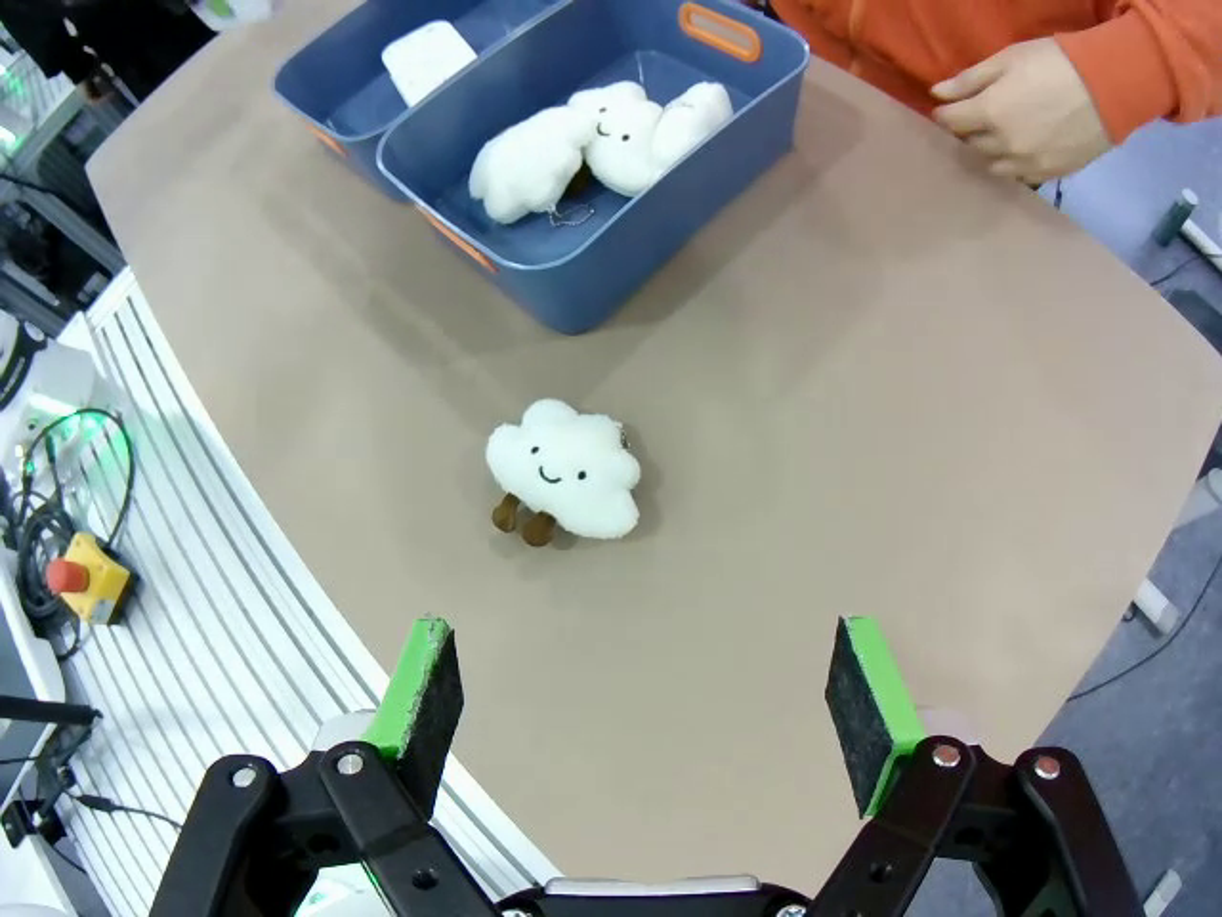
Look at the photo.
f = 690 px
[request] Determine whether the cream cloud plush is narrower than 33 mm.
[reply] no
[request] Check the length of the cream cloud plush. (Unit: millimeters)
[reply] 96
